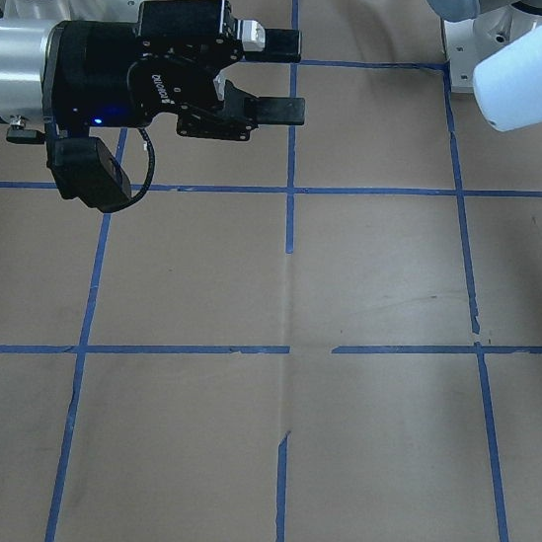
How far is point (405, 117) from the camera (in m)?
1.041
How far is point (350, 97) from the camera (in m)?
1.058
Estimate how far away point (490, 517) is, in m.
0.766
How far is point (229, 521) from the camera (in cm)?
74.8
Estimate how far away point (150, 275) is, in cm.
89.9
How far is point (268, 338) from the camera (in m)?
0.859
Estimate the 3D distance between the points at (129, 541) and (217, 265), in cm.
34.4
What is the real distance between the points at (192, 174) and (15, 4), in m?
0.376
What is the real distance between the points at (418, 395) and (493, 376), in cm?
9.8
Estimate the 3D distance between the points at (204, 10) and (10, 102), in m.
0.157
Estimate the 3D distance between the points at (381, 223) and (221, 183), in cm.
23.2
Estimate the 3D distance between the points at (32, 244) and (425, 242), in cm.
52.3
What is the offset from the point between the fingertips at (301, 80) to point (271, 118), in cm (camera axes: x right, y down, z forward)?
-2.7, 2.1, 3.9
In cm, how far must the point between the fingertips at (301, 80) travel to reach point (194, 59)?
7.9
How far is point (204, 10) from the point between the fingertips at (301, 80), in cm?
9.4
